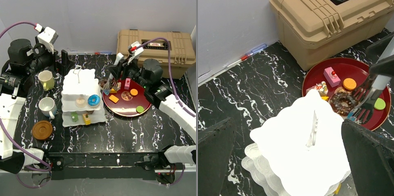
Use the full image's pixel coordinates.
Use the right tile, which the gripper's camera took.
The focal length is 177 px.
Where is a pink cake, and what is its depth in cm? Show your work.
Location: (332, 76)
Endpoints: (325, 69), (337, 85)
Span in pixels = sqrt((337 - 325)**2 + (85 - 69)**2) = 20 px
True span ~ 7.1 cm
Depth = focal length * true span / span in pixels = 177 * 7.1 / 20 = 62.8 cm
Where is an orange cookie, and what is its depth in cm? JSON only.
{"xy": [349, 83], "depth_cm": 63.1}
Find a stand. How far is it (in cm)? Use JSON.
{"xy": [304, 150], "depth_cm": 29.3}
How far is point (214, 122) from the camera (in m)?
0.584
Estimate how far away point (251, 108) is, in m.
0.606
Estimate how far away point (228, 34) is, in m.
0.609
